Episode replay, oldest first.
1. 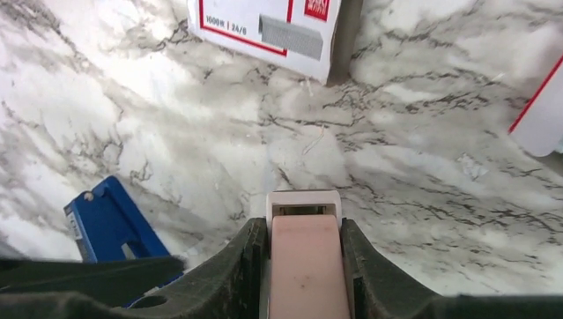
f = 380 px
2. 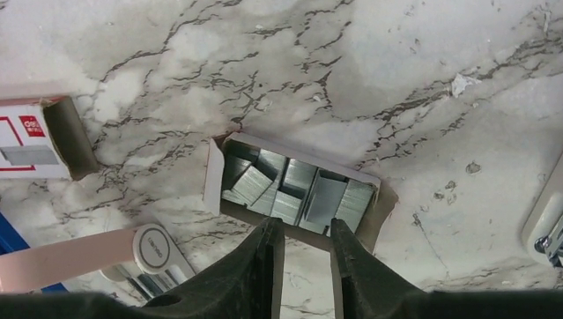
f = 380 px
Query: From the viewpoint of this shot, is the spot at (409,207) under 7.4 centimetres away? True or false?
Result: False.
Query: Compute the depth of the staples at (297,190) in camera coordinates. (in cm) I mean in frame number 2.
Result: ~17.2 centimetres.
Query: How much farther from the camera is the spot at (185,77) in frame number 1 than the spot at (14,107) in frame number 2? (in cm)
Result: 3.1 centimetres.
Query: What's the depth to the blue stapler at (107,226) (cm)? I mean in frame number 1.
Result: ~28.0 centimetres.
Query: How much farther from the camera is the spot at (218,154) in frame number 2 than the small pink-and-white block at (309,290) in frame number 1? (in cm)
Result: 5.6 centimetres.
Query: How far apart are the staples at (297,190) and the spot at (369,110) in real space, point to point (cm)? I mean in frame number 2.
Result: ~4.8 centimetres.
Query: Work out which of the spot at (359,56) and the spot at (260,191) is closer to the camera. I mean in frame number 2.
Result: The spot at (359,56).
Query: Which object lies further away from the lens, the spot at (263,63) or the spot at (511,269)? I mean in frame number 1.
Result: The spot at (263,63).
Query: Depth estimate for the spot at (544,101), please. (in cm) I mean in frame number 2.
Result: ~13.7 centimetres.
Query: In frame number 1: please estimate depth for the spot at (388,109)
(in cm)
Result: ~15.0 centimetres.
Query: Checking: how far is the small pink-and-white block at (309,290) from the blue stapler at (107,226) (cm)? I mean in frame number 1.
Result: ~21.9 centimetres.
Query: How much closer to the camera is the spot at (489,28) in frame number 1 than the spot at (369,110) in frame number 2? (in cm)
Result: 3.6 centimetres.
